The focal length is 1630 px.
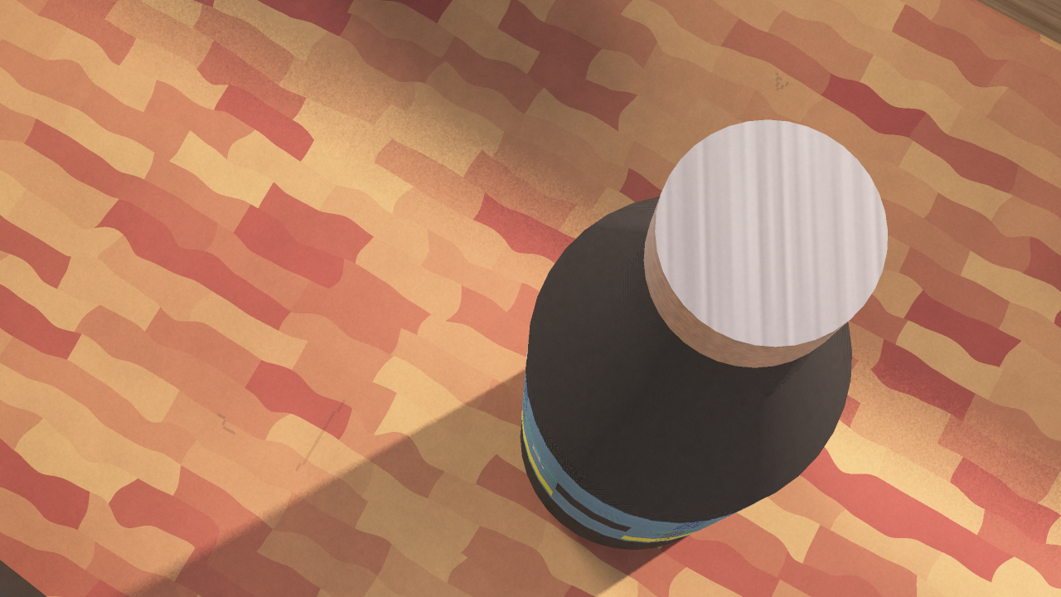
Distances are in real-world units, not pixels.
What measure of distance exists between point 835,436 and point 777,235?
0.237 meters

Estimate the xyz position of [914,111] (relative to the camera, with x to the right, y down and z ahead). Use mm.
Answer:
(107, -52, 455)

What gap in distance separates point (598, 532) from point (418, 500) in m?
0.062

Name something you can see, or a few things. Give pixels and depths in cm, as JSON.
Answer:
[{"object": "bottle", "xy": [701, 337], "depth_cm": 21.4}]

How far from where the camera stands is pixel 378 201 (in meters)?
0.447

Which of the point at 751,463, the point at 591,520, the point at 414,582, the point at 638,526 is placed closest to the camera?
the point at 751,463

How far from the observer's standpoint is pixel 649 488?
0.287 meters

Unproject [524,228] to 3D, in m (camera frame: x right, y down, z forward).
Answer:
(-0.002, -0.019, 0.446)

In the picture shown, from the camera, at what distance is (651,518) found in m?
0.314

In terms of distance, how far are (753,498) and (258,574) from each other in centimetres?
17.8

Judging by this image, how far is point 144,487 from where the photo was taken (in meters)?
0.431

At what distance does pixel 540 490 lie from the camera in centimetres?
41.1

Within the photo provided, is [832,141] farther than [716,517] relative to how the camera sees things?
No

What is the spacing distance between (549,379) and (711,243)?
87 millimetres

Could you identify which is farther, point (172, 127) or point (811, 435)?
point (172, 127)

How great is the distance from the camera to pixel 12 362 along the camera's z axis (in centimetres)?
43.7

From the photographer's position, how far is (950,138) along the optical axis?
45.3cm

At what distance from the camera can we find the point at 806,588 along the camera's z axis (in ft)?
1.405
